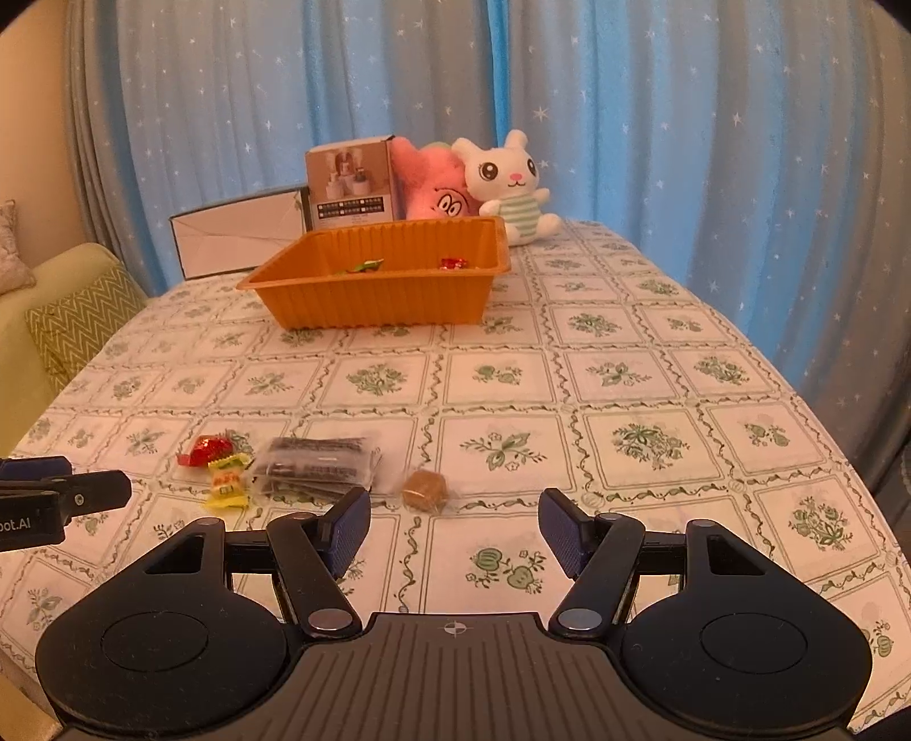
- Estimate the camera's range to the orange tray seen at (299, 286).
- 0.39m
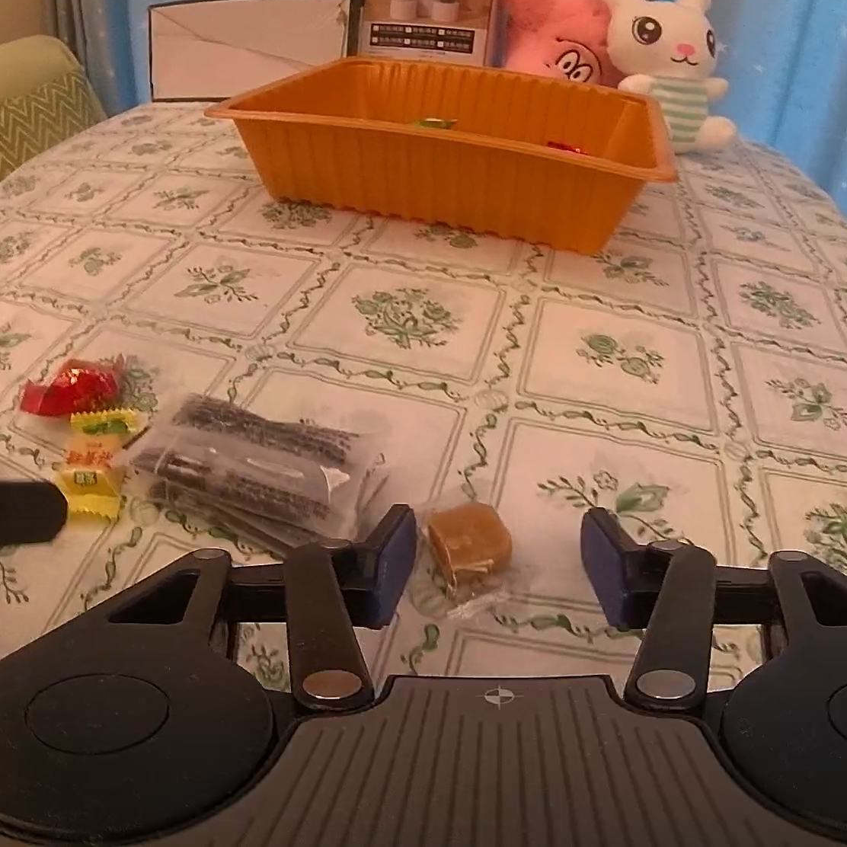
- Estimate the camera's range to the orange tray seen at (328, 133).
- 0.29m
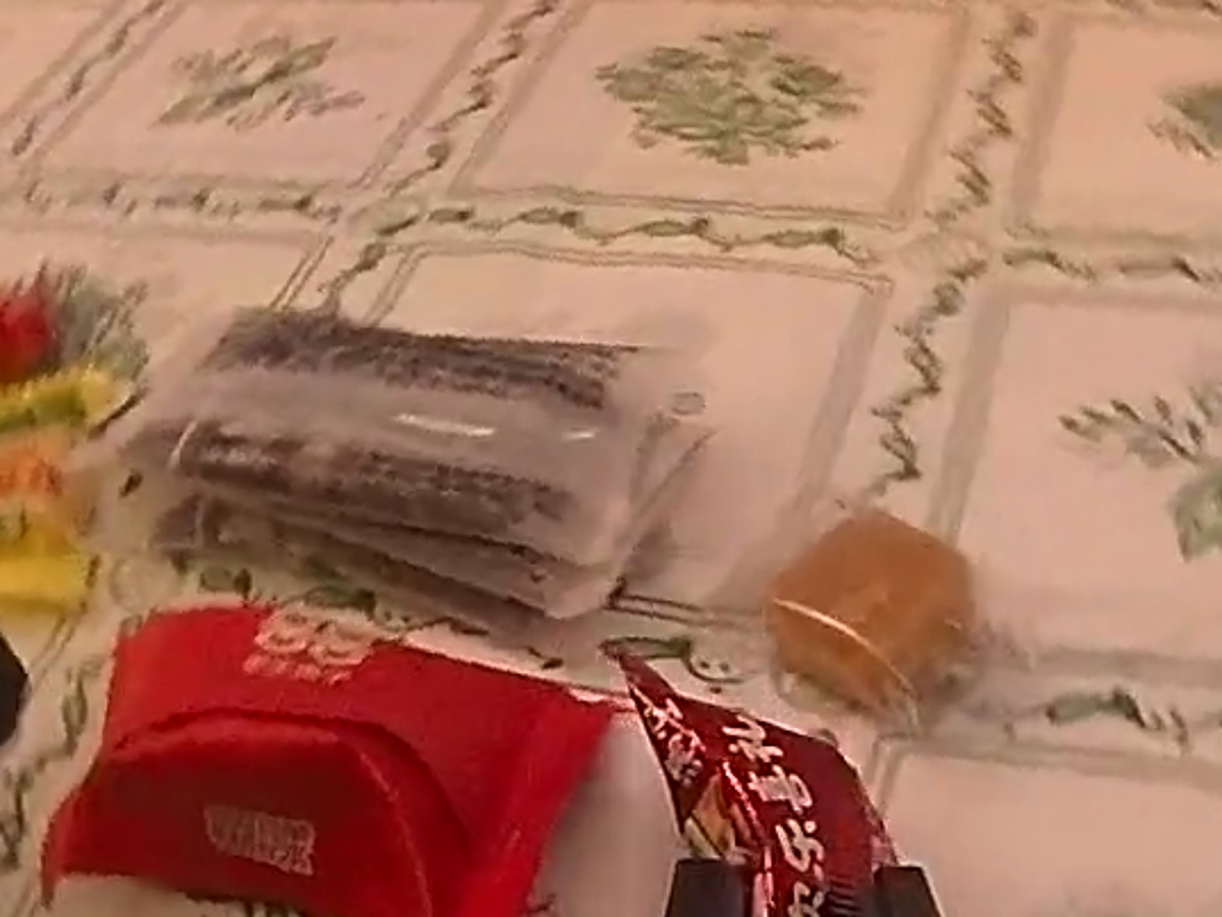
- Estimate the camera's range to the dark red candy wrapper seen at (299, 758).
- 0.18m
